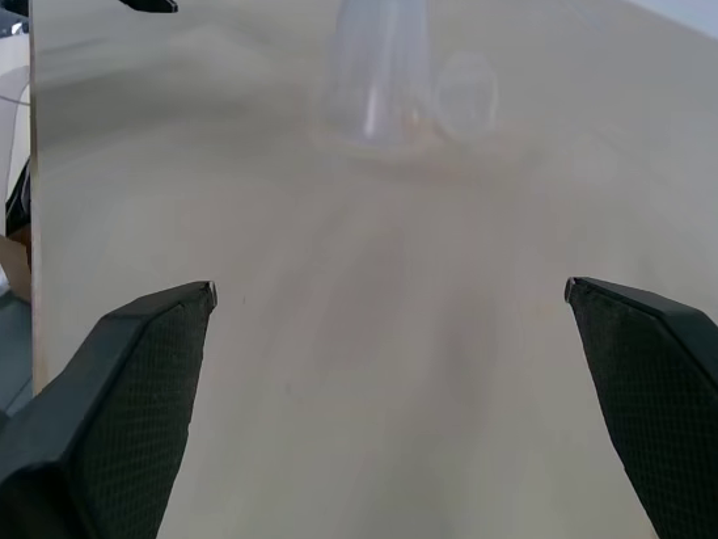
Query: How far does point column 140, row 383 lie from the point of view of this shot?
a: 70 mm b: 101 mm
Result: a
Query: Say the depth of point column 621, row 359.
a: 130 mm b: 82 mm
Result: b
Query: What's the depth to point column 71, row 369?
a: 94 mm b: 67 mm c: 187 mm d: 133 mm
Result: b
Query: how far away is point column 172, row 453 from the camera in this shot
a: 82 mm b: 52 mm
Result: a
